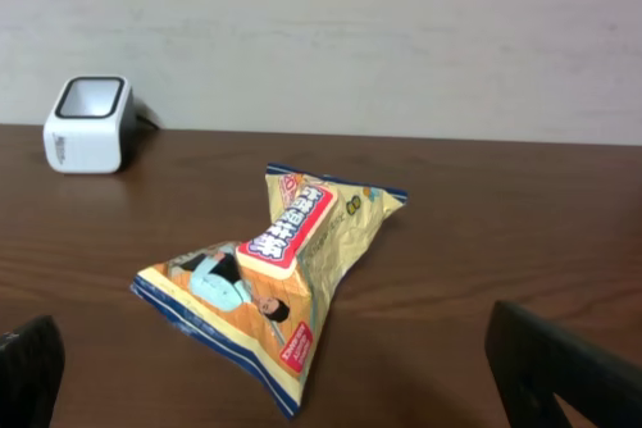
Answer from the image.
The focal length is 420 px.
- Please say distance from gripper finger tip until the snack bag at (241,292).
- 170 mm
